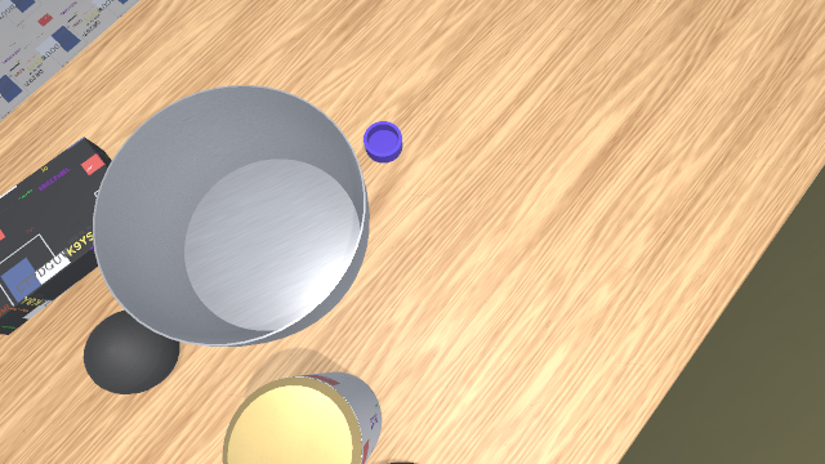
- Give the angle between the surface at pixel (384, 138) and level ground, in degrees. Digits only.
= 1
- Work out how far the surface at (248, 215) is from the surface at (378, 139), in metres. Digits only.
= 0.120
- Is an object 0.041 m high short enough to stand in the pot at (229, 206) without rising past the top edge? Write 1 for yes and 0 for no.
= 1
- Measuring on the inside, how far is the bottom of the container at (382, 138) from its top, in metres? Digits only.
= 0.010
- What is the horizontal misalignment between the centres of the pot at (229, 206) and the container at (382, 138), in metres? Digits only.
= 0.117
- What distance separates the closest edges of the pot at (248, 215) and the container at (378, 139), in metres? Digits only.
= 0.027
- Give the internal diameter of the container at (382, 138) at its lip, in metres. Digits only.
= 0.025
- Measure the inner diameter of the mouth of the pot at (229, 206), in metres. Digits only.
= 0.162
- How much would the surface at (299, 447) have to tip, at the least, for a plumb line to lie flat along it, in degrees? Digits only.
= 90
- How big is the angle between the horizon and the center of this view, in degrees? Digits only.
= 75
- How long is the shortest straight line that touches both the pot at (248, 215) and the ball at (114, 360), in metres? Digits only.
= 0.010
